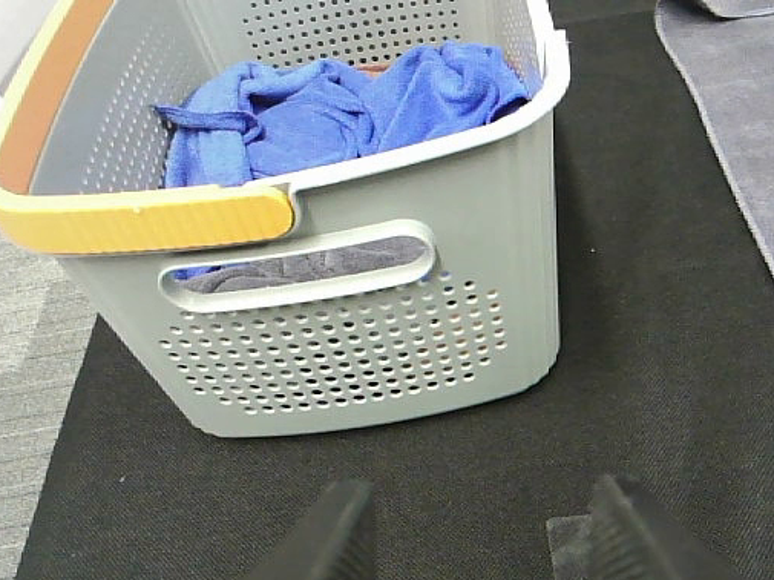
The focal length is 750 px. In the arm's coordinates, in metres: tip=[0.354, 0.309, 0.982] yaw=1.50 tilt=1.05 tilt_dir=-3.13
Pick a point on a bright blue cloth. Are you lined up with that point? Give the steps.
Bright blue cloth: at (344, 108)
Going straight down, the gripper lands: below the image
Offset right in the image ≈ -0.113 m
Offset up in the image ≈ 0.392 m
Image right, in the arm's axes = (cos(yaw), sin(yaw)) = (cos(1.50), sin(1.50)) = (0.071, 0.997)
Image up, in the arm's axes = (-sin(yaw), cos(yaw)) = (-0.997, 0.071)
Move = offset right × image right + offset up × image up = -0.113 × (0.071, 0.997) + 0.392 × (-0.997, 0.071) = (-0.399, -0.085) m
New position = tip + move = (0.354, 0.309) + (-0.399, -0.085) = (-0.045, 0.224) m
Distance to move = √((-0.399)² + (-0.085)²) = 0.408 m
Lined up (within 0.02 m)? 0.408 ≥ 0.02, so no
